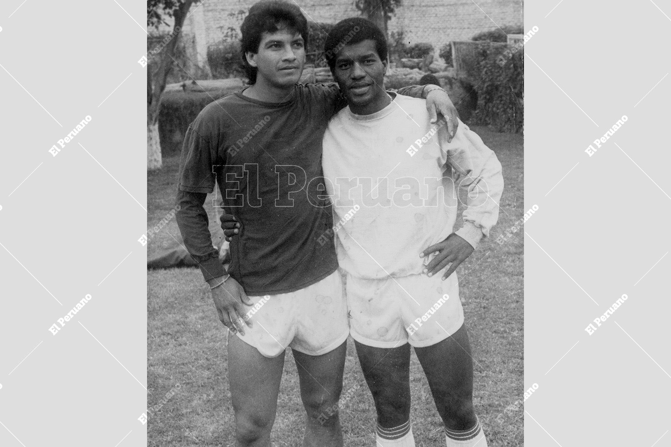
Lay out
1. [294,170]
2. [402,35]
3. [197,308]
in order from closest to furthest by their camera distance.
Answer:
1. [294,170]
2. [402,35]
3. [197,308]

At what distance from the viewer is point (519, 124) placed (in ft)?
9.34

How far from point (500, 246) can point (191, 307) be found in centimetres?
187

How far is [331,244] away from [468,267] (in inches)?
65.5

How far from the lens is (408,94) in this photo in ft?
8.30

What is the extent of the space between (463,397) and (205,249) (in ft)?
3.67

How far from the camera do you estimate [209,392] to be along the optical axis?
11.4 feet

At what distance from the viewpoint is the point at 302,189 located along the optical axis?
2316 millimetres

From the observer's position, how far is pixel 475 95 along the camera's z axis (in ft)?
10.3

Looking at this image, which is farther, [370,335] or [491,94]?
[491,94]

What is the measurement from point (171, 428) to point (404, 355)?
4.63 ft

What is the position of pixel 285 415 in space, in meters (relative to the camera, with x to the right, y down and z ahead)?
(-0.26, 1.00, 3.33)

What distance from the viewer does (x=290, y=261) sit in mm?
2330

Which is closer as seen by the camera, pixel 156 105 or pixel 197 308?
pixel 156 105

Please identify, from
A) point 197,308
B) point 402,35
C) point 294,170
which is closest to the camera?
point 294,170

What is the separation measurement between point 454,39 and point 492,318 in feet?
4.83

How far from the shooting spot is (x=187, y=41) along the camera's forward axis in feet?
9.99

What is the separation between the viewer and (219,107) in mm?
2266

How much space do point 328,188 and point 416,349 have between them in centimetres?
70

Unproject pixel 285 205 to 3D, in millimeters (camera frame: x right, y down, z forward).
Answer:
(-179, -67, 2311)

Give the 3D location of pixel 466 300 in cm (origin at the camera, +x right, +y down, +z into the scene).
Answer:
(75, 44, 364)

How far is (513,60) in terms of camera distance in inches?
116
